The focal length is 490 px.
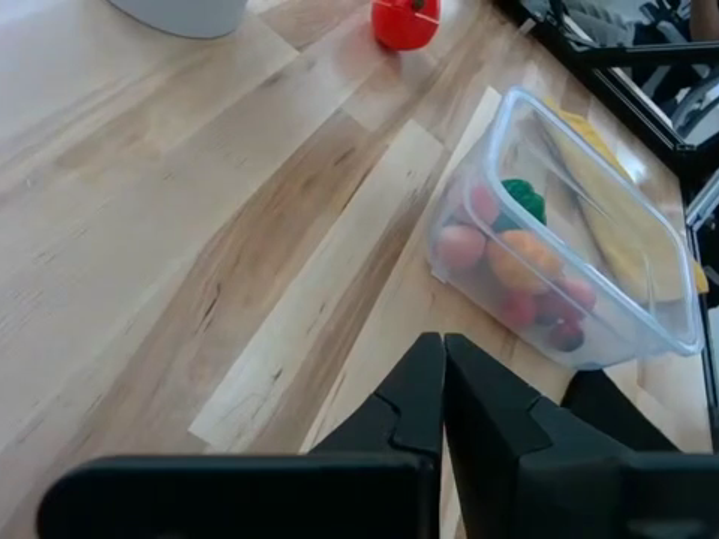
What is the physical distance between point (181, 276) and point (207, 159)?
0.234 feet

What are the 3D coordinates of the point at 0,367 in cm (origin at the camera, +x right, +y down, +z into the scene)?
(-12.3, 3.4, 17.8)

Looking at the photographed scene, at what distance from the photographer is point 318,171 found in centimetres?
29.8

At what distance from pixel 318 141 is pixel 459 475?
0.258 m

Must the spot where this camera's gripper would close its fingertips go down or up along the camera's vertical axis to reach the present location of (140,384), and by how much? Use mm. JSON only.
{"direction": "down", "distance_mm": 24}

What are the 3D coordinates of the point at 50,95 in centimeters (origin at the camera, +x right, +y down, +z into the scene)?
(-14.1, -8.0, 23.6)

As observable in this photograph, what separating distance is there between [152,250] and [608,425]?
0.948 feet

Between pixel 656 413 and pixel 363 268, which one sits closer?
pixel 363 268

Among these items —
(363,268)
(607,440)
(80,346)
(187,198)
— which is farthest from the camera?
(363,268)

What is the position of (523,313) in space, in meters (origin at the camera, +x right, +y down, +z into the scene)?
(0.101, 0.027, 0.290)

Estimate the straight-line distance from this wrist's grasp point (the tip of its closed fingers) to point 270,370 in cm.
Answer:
13.3

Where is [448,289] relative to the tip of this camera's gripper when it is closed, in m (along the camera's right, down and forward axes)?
(0.036, -0.007, 0.197)

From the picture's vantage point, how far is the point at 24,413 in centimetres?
17.4

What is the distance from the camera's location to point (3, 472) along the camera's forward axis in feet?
0.540

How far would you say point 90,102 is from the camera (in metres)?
0.245

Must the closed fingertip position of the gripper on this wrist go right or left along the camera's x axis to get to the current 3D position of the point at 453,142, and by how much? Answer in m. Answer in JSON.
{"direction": "right", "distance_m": 0.056}

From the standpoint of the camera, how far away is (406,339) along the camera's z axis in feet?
0.887

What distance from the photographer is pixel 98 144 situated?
0.775 ft

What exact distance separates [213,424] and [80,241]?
0.093 metres

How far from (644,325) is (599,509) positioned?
0.816 feet

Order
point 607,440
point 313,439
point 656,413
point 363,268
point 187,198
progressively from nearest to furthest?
point 607,440 < point 313,439 < point 187,198 < point 363,268 < point 656,413

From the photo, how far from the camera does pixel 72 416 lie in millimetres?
180

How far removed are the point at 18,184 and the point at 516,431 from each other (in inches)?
8.83

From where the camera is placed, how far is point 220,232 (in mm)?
245

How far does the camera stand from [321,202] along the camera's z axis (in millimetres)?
287

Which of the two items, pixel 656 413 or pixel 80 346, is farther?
pixel 656 413
